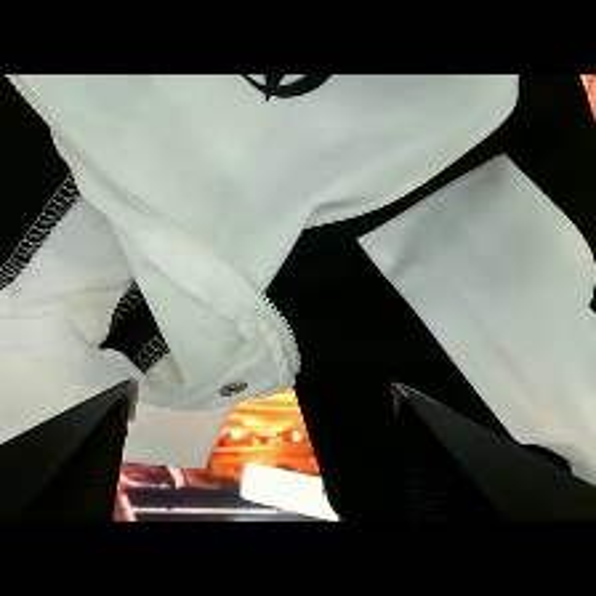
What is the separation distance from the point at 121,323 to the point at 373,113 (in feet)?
0.448

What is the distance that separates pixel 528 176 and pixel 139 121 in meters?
0.144

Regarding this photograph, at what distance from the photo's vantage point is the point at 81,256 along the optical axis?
26.6 centimetres

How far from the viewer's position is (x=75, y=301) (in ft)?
0.897

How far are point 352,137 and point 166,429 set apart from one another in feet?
0.507

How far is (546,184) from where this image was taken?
0.749 feet

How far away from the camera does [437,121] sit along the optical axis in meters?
0.218

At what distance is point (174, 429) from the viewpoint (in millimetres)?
286

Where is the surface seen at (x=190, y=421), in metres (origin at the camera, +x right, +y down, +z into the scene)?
(-0.032, 0.042, 0.284)

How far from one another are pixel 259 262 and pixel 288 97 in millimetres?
61

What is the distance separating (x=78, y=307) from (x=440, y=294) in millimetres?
157

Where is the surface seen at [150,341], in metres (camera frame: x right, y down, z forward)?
(-0.046, 0.005, 0.258)

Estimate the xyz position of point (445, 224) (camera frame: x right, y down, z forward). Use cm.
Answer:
(7.3, -4.2, 23.9)

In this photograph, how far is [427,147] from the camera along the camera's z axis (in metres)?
0.221

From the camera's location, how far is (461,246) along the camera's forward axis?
239mm

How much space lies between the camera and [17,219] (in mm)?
266

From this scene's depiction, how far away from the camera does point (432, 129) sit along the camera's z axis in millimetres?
219

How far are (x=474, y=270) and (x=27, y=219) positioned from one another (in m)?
0.189
